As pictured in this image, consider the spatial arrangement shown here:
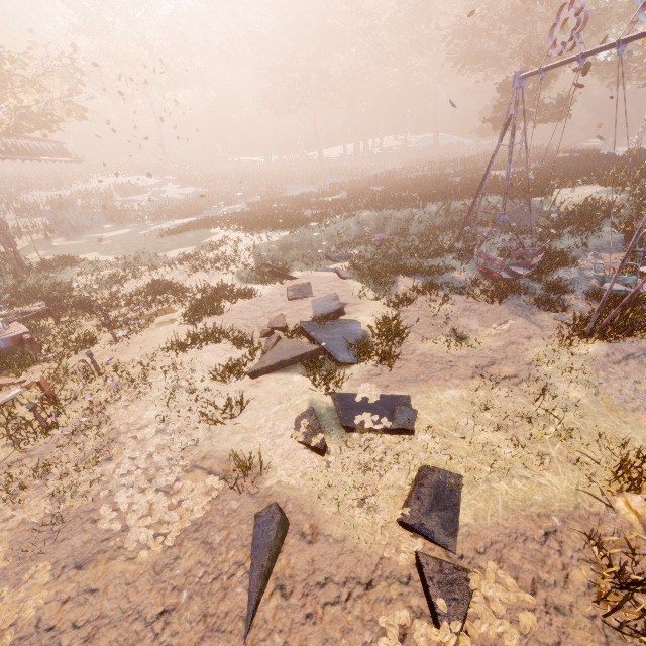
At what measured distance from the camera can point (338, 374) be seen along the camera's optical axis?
7.29 metres

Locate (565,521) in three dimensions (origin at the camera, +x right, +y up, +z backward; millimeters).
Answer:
(3250, -2655, -4324)

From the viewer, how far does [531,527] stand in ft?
14.2

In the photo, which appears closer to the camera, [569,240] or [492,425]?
[492,425]

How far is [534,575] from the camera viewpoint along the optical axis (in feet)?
12.6

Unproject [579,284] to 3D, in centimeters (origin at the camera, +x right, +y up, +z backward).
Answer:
(861, 130, -1083)

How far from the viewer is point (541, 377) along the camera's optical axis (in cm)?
682

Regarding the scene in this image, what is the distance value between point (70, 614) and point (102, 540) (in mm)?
837

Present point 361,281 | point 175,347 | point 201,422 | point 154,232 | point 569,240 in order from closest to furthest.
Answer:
point 201,422 < point 175,347 < point 361,281 < point 569,240 < point 154,232

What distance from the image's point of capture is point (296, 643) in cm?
359

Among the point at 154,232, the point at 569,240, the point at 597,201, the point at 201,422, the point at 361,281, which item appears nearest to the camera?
the point at 201,422

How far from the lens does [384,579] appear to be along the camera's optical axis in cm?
401

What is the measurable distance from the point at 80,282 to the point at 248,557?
612 inches

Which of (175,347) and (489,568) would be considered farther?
(175,347)

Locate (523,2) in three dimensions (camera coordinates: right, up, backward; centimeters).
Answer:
(1917, 3066, -3091)

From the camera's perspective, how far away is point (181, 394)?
7.58m

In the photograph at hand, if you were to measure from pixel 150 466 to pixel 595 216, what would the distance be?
66.7 ft

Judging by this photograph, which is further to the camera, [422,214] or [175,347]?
[422,214]

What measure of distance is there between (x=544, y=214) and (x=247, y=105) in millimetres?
82192

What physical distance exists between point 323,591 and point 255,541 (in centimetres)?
116

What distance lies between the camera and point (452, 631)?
3451 millimetres

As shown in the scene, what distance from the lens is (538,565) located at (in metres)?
3.93

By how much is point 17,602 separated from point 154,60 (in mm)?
61817
